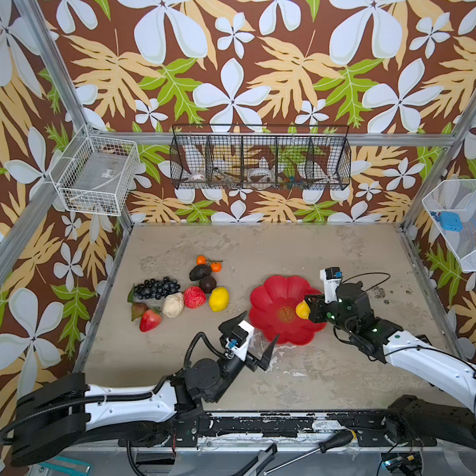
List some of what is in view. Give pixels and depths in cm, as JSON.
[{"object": "blue object in basket", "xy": [449, 221], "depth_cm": 87.4}, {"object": "black grape bunch", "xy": [151, 288], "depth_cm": 97.4}, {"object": "red strawberry", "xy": [150, 319], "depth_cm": 91.3}, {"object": "dark avocado", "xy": [196, 272], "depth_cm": 101.2}, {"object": "aluminium rear crossbar", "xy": [114, 137], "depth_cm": 92.8}, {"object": "white wire basket", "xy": [96, 175], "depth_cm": 86.9}]
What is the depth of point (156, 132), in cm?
94.2
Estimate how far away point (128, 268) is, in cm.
109.9
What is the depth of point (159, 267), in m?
1.093
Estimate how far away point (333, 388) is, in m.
0.828
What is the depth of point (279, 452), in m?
0.737
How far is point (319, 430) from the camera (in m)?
0.766
